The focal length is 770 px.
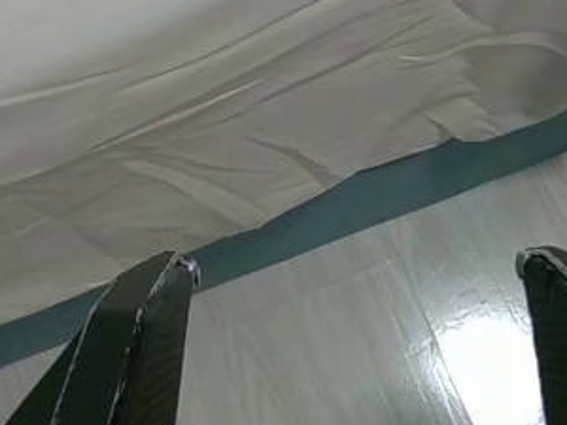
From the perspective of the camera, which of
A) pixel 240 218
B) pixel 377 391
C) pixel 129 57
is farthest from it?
pixel 377 391

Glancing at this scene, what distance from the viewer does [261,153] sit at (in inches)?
16.58

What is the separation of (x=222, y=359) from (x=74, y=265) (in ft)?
0.931

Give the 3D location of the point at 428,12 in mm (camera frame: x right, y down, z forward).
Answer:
(70, -97, 366)

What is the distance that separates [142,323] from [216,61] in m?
0.283

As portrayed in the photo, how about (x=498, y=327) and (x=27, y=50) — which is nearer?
(x=27, y=50)

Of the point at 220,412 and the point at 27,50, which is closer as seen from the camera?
the point at 27,50

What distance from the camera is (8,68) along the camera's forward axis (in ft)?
1.135

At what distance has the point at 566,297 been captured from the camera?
3.80 inches

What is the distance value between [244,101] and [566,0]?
17.8cm

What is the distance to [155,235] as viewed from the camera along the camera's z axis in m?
0.468

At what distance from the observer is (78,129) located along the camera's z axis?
368mm

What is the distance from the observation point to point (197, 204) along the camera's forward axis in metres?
0.449

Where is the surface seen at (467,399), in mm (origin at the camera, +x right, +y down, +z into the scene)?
(170, 172, 706)

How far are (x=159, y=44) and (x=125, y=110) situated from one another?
38 mm

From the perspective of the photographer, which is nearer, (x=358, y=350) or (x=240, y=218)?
(x=240, y=218)

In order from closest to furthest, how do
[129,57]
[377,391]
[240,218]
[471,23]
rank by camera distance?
[129,57] < [471,23] < [240,218] < [377,391]

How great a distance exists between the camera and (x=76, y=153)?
0.381 m

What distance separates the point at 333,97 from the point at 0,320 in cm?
26.6

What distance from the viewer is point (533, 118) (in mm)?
530

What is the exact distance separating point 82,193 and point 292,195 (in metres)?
0.127

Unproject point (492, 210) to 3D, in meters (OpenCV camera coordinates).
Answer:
(0.208, -0.002, 0.756)

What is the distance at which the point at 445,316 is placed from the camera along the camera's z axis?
2.390 ft
